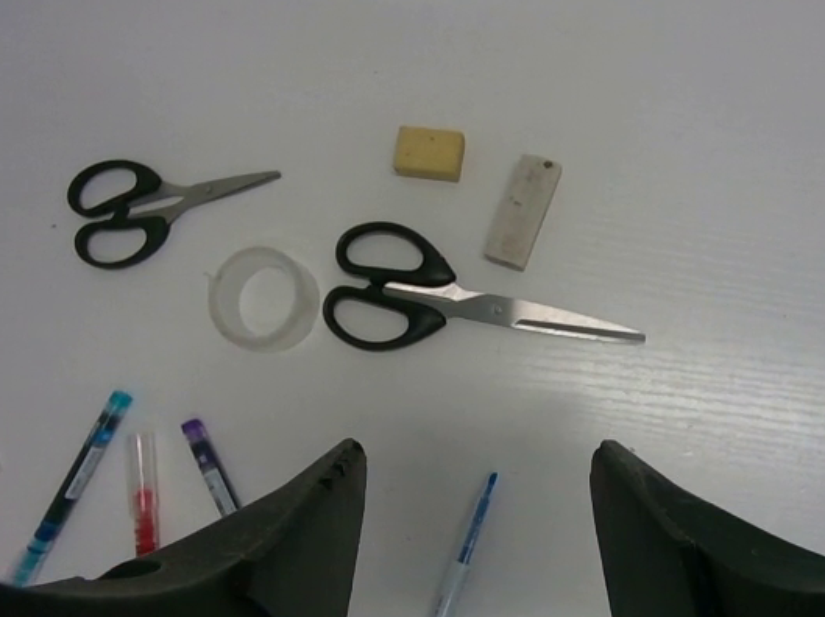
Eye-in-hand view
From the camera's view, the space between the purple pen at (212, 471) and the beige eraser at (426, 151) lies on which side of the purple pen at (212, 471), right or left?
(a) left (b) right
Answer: (b)
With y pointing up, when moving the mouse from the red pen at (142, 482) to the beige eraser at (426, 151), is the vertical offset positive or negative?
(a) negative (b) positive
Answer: (b)
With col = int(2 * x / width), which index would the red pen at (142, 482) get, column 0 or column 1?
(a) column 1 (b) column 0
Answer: (b)
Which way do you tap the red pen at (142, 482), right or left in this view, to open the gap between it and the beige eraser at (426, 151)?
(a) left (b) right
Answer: (a)
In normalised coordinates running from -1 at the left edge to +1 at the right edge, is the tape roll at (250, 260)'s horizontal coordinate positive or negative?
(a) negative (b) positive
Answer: (a)
